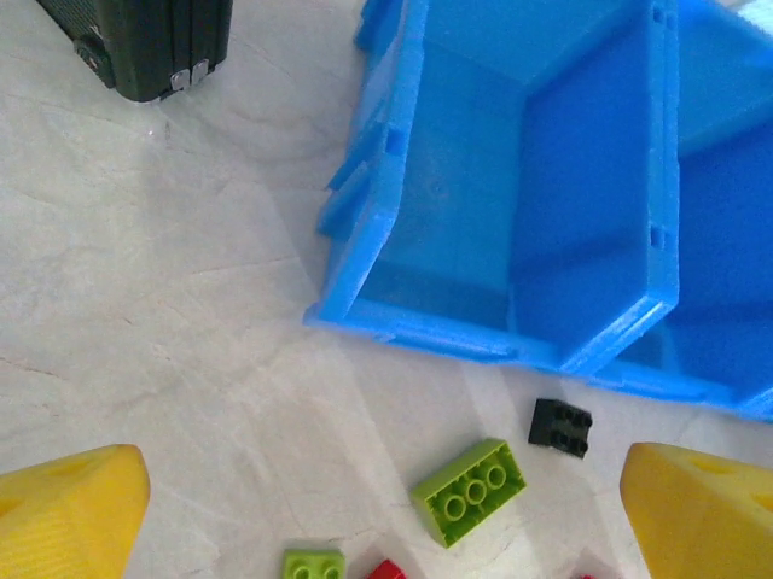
The true width of the lime-green studded rectangular plastic brick at [465, 491] is 3.5 cm.
The lime-green studded rectangular plastic brick at [465, 491] lies at roughly 27.0 cm from the camera.
The real-world length of the lime-green studded rectangular plastic brick at [465, 491] comes to approximately 6.6 cm.
In camera coordinates, the black case at [151, 48] has a depth of 20.9 cm.
